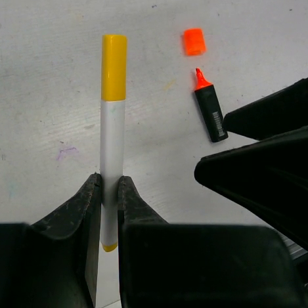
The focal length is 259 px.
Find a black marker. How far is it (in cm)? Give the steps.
Location: (210, 106)
Opposite edges: (196, 68), (220, 139)
Size in pixels = sqrt((220 - 196)**2 + (139 - 68)**2) = 75 px
Actual size ~ 10.0 cm
Distance from the camera = focal length * actual size / size in pixels = 259 * 10.0 / 75 = 34.5 cm
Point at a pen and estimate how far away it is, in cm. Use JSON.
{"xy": [111, 143], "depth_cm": 13.2}
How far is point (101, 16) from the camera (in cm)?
32.3
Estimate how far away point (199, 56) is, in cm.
35.1
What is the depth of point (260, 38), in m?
0.375
